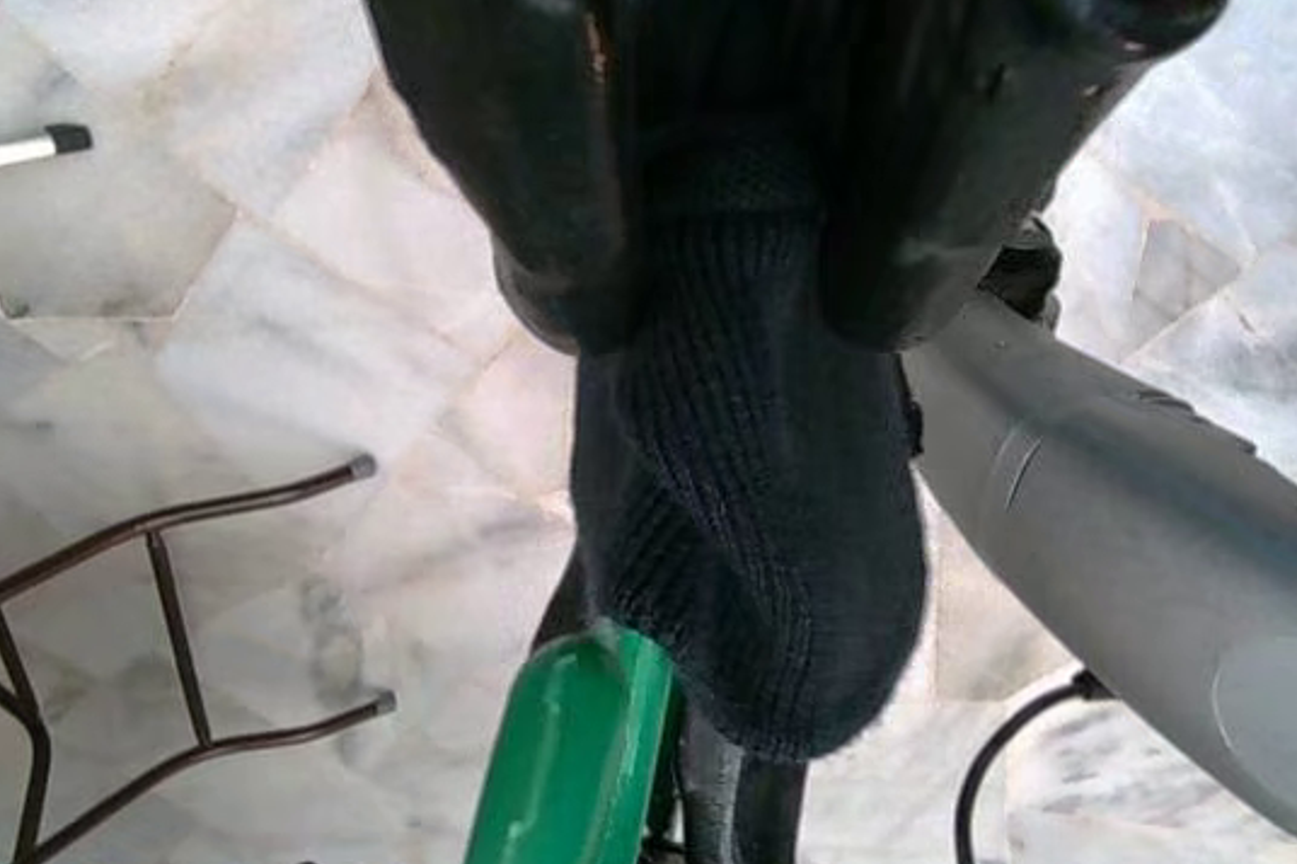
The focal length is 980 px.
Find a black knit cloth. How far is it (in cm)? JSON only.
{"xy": [741, 453], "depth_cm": 8.1}
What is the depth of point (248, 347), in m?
1.035
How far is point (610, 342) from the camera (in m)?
0.087
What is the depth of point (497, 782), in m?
0.088
